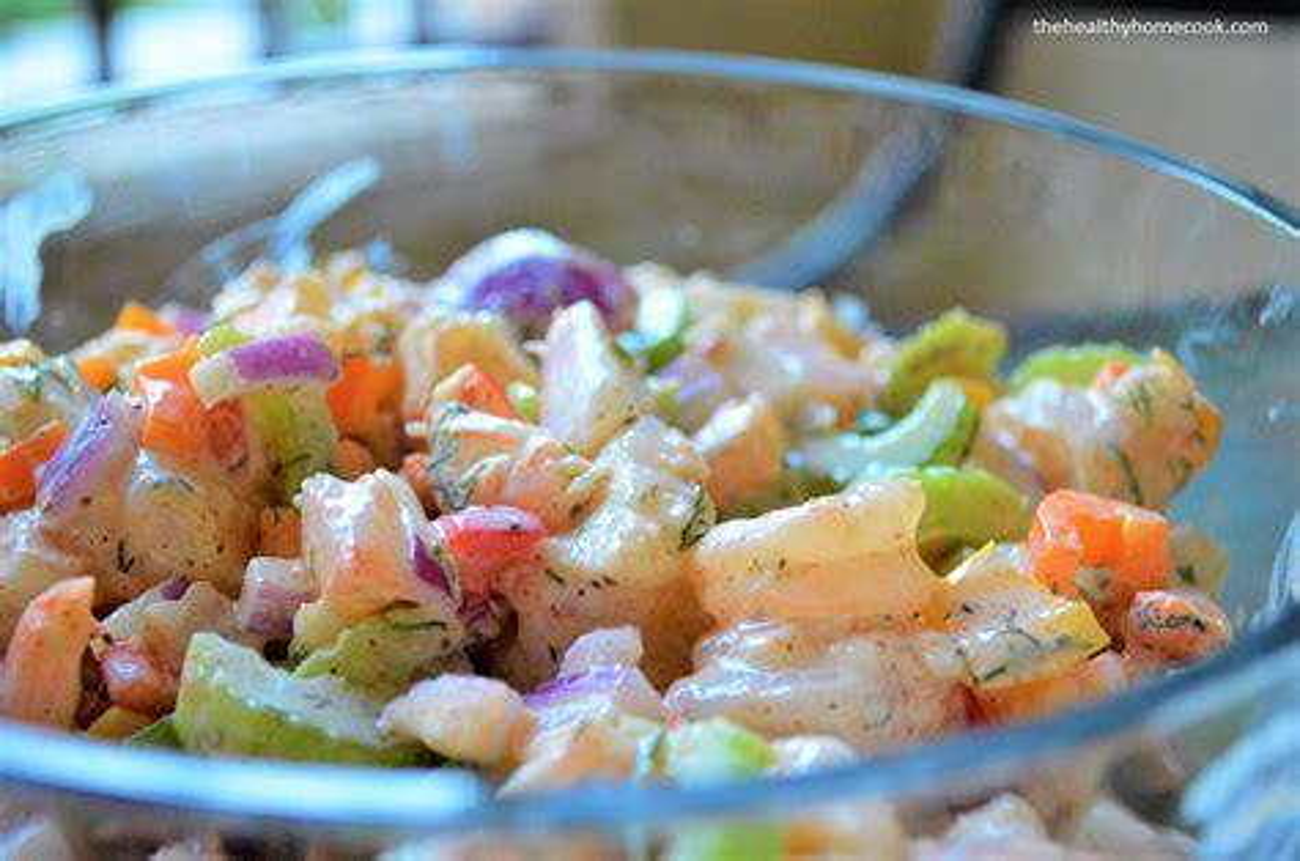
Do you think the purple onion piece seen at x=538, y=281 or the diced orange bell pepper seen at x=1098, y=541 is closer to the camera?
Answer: the diced orange bell pepper
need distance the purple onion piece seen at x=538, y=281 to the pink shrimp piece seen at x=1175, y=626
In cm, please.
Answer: 10.8 centimetres
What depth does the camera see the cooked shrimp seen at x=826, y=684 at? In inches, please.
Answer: 10.5 inches
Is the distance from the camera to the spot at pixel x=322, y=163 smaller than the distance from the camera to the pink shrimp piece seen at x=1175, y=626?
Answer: no
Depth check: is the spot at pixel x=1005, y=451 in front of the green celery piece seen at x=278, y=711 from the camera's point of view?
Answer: no
